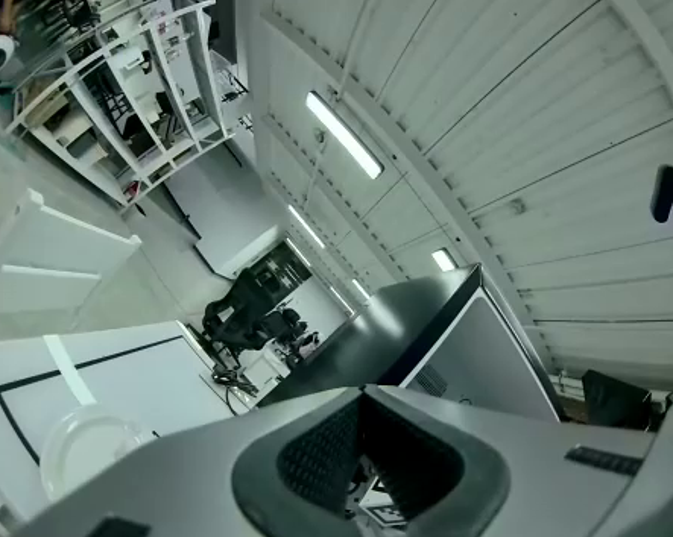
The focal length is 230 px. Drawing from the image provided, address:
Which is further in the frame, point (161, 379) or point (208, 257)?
point (208, 257)

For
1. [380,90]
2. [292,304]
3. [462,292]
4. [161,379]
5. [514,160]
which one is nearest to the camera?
[462,292]

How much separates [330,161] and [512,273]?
2964mm

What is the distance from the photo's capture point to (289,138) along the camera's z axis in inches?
149.93

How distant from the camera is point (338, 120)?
2291mm

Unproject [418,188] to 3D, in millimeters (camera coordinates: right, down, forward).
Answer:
(903, -902, 2393)

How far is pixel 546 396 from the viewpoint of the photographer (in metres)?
0.260

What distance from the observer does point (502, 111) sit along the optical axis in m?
1.228

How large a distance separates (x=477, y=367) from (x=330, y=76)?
2.865 metres

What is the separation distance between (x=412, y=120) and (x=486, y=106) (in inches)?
29.49

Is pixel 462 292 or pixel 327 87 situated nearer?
pixel 462 292

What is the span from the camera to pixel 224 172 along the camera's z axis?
14.359 feet

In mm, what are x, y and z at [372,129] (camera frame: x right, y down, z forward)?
(374, -1536, 2294)

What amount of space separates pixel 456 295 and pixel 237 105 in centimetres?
468.5

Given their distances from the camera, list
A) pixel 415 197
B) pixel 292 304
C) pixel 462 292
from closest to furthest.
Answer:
pixel 462 292 < pixel 415 197 < pixel 292 304

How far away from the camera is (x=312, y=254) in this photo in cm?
415.6

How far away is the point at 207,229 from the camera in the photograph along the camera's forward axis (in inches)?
167.57

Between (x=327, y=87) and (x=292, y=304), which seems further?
(x=292, y=304)

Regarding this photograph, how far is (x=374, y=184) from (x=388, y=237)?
944 mm

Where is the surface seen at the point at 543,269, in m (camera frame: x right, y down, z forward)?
(1.986, -0.007, 1.719)

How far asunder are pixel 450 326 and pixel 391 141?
2307 mm

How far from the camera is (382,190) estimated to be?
2.937 m

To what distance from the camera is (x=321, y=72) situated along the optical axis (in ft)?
6.942
